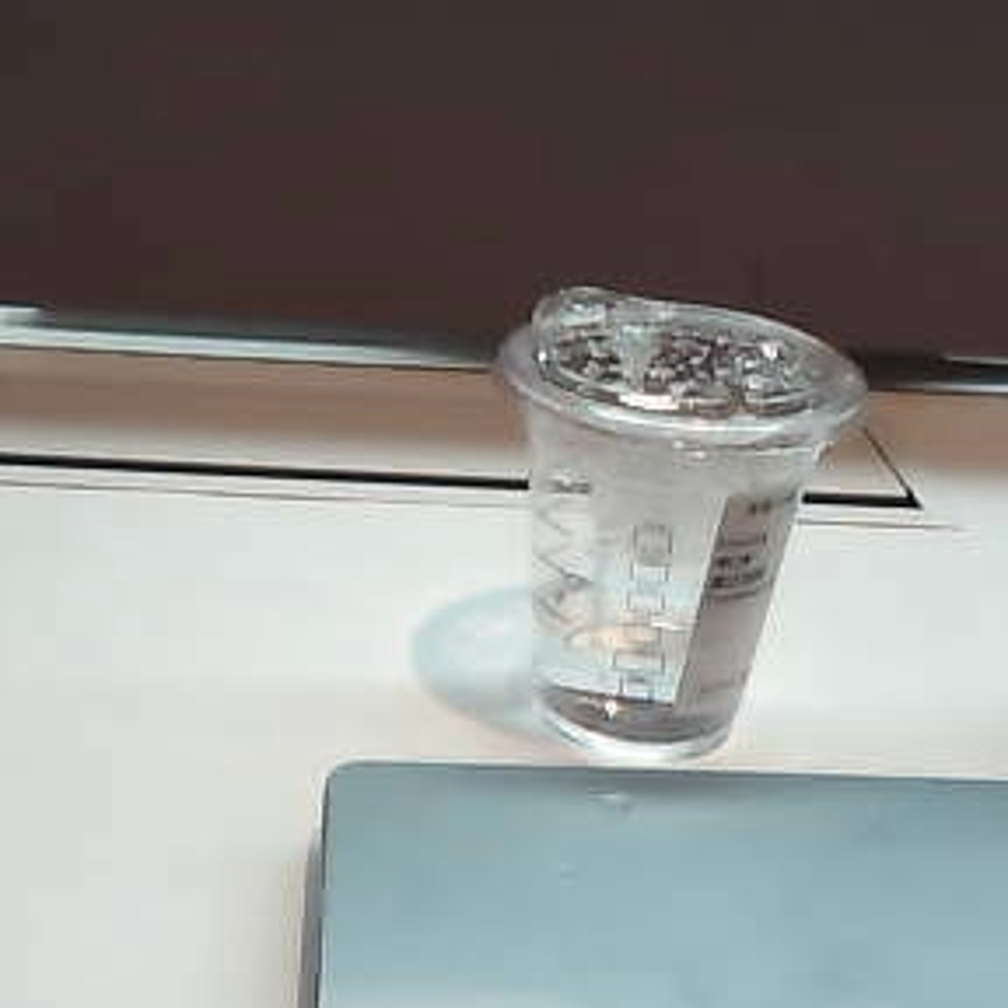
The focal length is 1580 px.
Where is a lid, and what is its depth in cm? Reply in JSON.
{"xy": [614, 358], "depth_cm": 41.4}
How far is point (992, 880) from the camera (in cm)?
36.8
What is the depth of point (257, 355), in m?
0.723
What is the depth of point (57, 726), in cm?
44.3
